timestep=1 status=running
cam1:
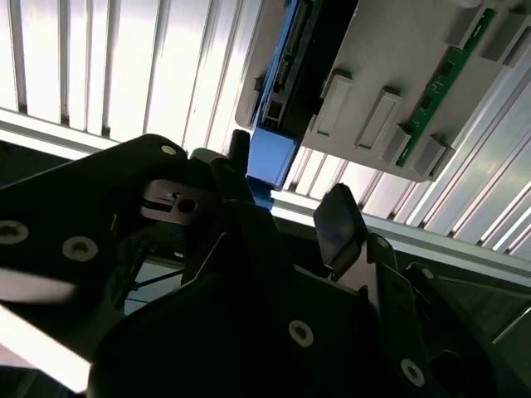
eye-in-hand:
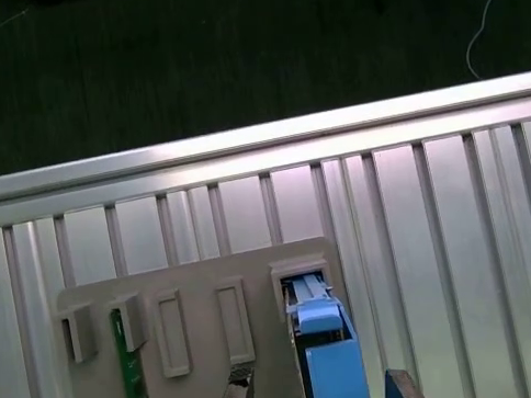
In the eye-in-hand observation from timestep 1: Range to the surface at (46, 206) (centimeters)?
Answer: 33.5 centimetres
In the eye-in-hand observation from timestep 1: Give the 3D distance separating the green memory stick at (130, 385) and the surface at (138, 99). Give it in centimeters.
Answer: 98.4 centimetres
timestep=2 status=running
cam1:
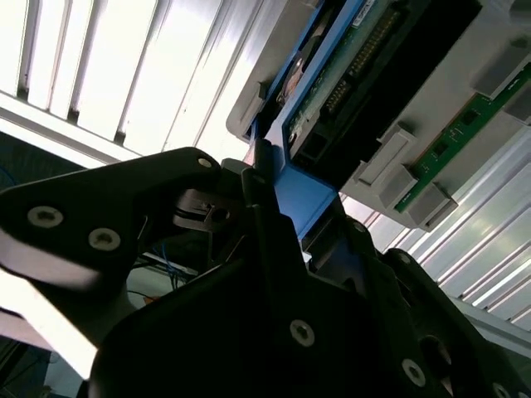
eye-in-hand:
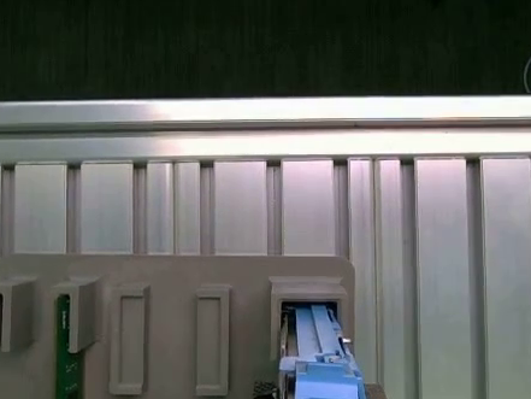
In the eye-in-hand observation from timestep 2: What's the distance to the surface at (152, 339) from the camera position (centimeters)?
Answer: 27.2 centimetres
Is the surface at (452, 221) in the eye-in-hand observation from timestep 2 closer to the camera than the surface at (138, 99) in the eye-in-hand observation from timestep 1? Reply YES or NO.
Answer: YES
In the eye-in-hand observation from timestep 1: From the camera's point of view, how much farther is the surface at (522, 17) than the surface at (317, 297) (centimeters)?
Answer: 94.5 centimetres
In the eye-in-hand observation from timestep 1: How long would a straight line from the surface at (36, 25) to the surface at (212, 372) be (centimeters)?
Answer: 119.9 centimetres
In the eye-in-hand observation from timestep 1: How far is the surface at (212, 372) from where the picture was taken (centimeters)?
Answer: 31.4 centimetres
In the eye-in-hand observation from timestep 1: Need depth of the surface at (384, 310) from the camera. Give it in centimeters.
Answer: 32.1 centimetres
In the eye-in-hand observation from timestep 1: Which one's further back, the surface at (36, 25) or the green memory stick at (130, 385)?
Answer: the surface at (36, 25)
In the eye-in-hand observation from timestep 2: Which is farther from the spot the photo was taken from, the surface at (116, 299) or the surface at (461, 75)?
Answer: the surface at (461, 75)
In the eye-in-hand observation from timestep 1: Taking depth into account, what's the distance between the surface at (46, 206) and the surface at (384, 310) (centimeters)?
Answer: 26.6 centimetres
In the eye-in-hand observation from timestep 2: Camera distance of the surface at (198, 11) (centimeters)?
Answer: 111.2 centimetres
